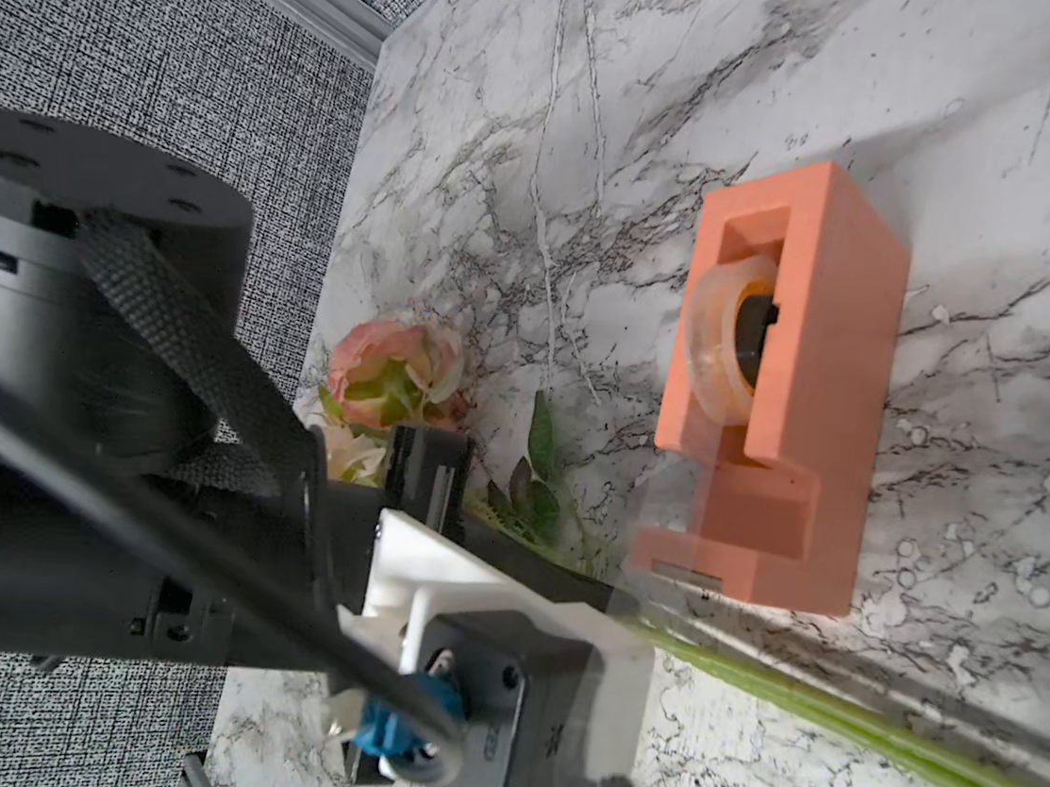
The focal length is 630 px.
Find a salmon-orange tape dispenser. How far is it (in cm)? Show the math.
Position in the image: (786, 381)
Endpoints: (736, 600), (826, 163)
Size in pixels = √((826 - 736)² + (600 - 163)²) = 446 px
Actual size ≈ 11.3 cm
Distance = focal length · actual size / size in pixels = 630 · 11.3 / 446 = 16.0 cm
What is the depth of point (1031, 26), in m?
0.201
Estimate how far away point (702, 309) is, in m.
0.181
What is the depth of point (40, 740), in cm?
57.1
